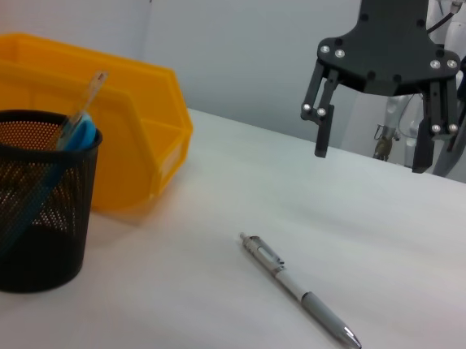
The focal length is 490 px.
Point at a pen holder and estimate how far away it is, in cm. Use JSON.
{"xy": [31, 191], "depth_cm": 30.9}
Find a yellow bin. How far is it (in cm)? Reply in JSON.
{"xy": [15, 71], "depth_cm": 42.3}
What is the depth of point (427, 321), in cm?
39.9
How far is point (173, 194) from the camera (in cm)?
53.1
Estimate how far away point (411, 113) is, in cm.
209.9
